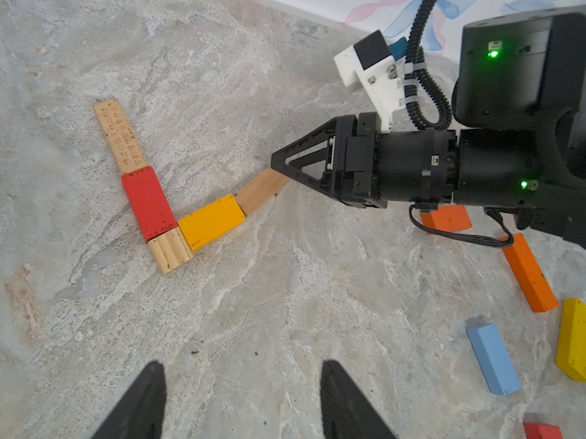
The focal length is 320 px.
**Question:** how wide is the red block @ <142, 185>, more than 0.61 inches? (Y/N)
**Answer:** Y

**Question:** Tell me the actual length of the red block @ <142, 185>. Report lengths in inches.
**Answer:** ~2.3 inches

